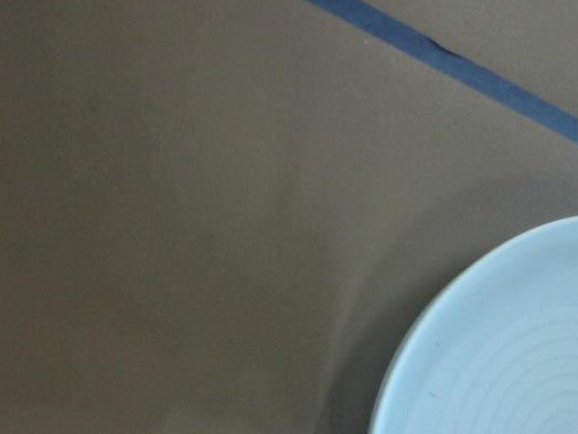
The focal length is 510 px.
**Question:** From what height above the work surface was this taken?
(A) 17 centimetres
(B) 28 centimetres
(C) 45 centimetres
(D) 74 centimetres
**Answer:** (A) 17 centimetres

